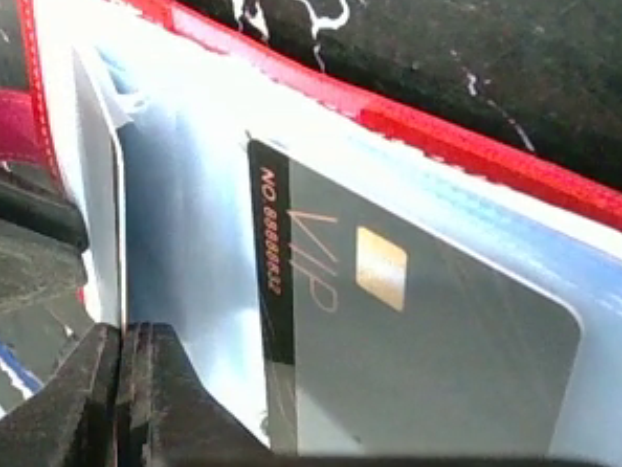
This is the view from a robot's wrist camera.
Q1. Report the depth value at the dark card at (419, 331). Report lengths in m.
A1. 0.127 m

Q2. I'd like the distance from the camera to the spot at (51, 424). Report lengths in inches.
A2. 3.6 in

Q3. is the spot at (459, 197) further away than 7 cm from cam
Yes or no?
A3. yes

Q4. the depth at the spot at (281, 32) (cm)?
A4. 12.5 cm

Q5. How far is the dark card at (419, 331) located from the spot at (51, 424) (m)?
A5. 0.058 m

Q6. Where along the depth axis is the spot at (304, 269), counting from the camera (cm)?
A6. 14.1 cm

